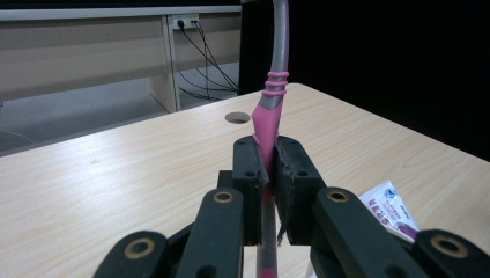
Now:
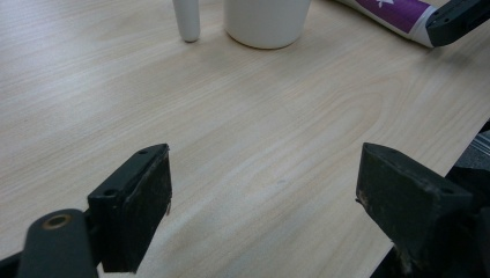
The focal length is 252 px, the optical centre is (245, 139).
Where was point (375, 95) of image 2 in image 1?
out of view
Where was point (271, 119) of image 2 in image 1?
out of view
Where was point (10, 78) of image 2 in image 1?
out of view
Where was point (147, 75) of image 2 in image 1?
out of view
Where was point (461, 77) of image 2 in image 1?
out of view
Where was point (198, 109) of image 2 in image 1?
out of view
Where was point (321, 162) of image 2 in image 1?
out of view
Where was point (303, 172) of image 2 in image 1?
out of view
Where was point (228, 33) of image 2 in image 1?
out of view
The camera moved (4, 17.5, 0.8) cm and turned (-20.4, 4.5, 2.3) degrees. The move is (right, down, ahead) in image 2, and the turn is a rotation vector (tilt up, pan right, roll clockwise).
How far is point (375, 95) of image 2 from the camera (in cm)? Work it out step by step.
Match in image 1: out of view, so can't triangulate
Estimated depth ≈ 18.6 cm
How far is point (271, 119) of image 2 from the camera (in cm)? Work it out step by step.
Match in image 1: out of view, so can't triangulate
Estimated depth ≈ 16.4 cm
